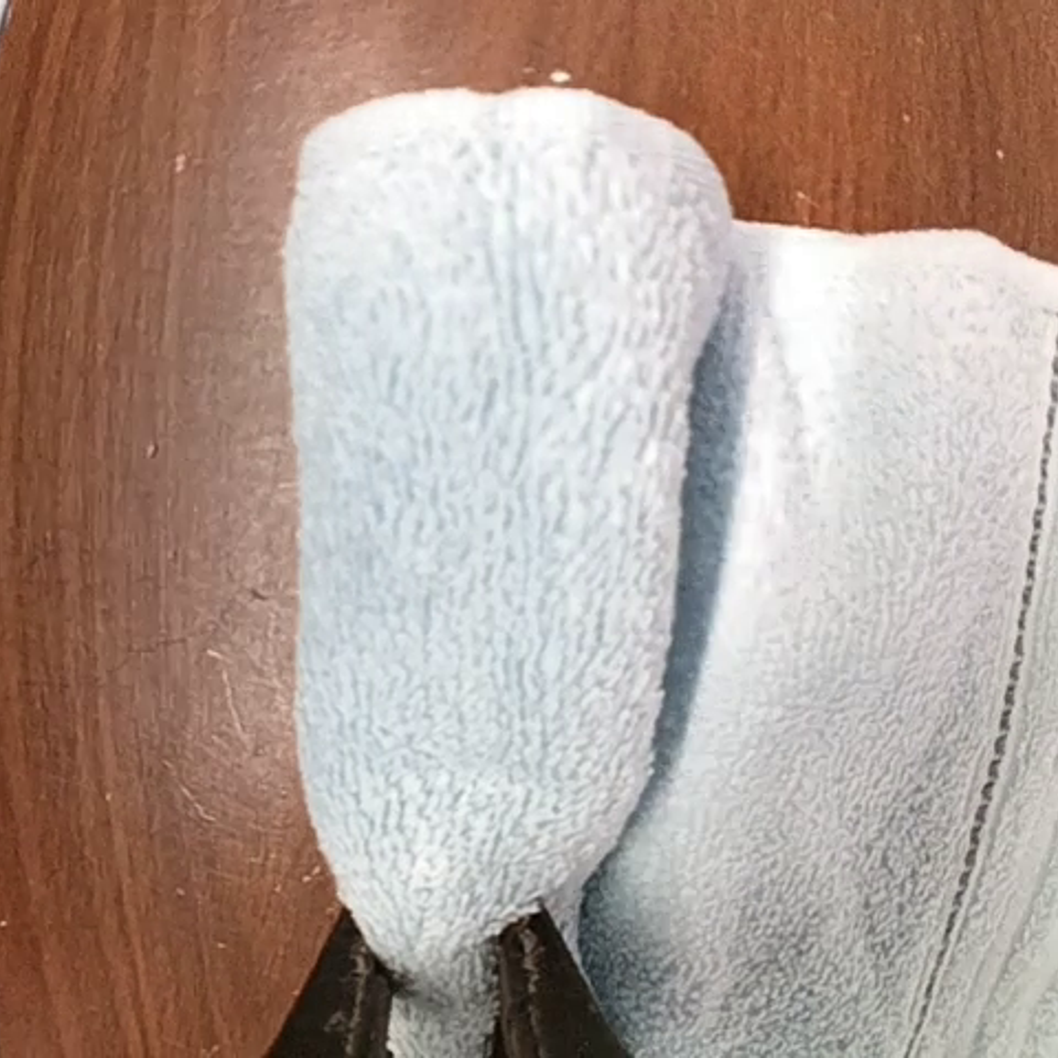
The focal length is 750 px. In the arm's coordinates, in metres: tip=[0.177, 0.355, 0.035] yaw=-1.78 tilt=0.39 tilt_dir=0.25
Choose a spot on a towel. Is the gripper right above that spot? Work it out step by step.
Towel: at (715, 527)
Where the gripper would land: (446, 924)
Gap right in the picture ≈ 0.035 m
Gap up in the picture ≈ 0.052 m
Picture right, in the arm's axes = (cos(yaw), sin(yaw)) = (cos(-1.78), sin(-1.78)) = (-0.208, -0.978)
Picture up, in the arm's axes = (-sin(yaw), cos(yaw)) = (0.978, -0.208)
Move = gap right × picture right + gap up × picture up = 0.035 × (-0.208, -0.978) + 0.052 × (0.978, -0.208) = (0.044, -0.045) m
Goal = tip + move = (0.177, 0.355) + (0.044, -0.045) = (0.221, 0.310) m
Distance to move = √(0.044² + (-0.045)²) = 0.063 m
Lined up (within 0.02 m)? 0.063 ≥ 0.02, so no
